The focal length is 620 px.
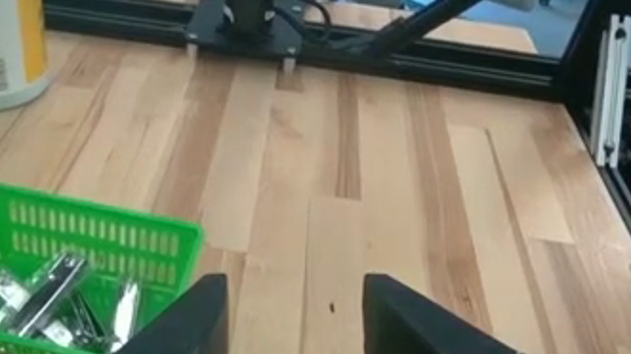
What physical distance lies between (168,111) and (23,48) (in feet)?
0.462

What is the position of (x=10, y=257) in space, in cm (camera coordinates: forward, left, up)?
(40.6, 21.2, -5.6)

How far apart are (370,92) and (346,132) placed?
0.281 ft

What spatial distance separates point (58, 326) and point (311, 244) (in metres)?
0.195

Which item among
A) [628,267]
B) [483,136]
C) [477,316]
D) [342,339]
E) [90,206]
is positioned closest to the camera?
[90,206]

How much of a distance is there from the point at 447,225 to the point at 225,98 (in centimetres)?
24.9

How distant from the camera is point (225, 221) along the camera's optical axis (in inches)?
18.92

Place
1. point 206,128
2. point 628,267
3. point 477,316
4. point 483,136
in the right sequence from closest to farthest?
1. point 477,316
2. point 628,267
3. point 206,128
4. point 483,136

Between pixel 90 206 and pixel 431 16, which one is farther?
pixel 431 16

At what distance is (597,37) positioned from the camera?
0.664 metres

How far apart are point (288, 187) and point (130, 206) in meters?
0.133

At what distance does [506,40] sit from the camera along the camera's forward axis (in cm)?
80.7

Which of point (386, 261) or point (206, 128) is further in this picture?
point (206, 128)

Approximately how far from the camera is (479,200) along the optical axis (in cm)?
55.4

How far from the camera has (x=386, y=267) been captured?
1.548ft

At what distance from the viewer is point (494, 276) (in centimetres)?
48.5

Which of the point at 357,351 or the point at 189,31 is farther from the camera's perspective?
the point at 189,31

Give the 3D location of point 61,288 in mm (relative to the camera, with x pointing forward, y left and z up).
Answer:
(374, 161, -71)

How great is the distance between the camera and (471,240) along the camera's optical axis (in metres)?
0.512

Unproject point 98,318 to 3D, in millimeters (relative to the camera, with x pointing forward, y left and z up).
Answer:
(382, 140, -91)

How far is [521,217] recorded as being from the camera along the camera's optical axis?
54.4 cm

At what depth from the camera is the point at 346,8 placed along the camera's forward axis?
80.7 cm
